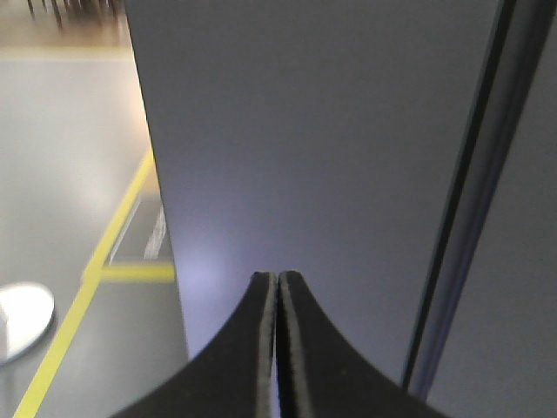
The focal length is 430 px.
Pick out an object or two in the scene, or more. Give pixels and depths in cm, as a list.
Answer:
- fridge [313,148]: 51.7 cm

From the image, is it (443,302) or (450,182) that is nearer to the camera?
(450,182)

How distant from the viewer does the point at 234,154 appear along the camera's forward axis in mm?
517

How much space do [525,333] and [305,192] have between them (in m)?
0.438

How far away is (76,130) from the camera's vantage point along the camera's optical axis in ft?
8.357

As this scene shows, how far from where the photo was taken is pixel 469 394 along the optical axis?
2.534 feet

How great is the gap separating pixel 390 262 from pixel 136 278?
1118 millimetres

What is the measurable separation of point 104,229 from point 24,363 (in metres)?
0.616

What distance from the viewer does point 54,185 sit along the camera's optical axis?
202.8 centimetres

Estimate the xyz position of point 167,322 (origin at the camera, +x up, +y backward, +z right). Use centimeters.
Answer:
(-39.7, -133.7, -34.3)

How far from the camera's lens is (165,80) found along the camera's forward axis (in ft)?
1.530

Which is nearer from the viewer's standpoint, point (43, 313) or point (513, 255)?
point (513, 255)

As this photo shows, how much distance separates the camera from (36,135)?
2496 millimetres

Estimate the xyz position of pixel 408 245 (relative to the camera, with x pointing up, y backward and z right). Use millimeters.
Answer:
(-71, -603, 182)

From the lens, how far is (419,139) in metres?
0.518

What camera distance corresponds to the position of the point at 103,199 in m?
1.923

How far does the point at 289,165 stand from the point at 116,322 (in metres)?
1.056

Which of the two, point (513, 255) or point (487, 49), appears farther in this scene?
point (513, 255)
